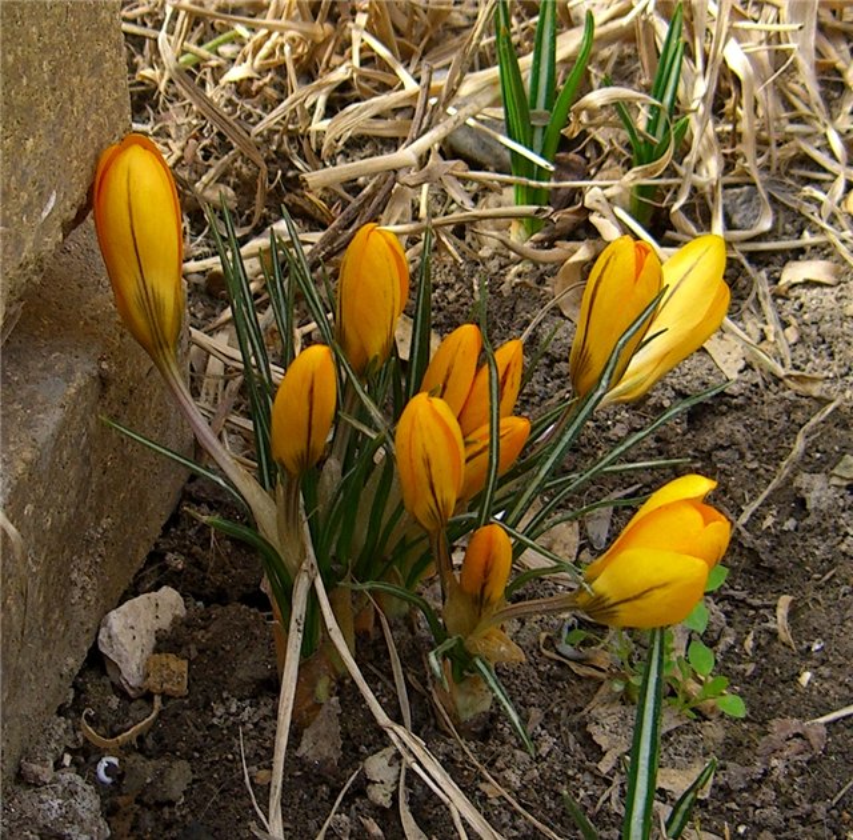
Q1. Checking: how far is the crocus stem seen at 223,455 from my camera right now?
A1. 29.9 cm

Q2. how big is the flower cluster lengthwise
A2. 10.1 cm

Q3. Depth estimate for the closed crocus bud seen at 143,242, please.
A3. 29.2 cm

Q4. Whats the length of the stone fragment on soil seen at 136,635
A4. 1.8 cm

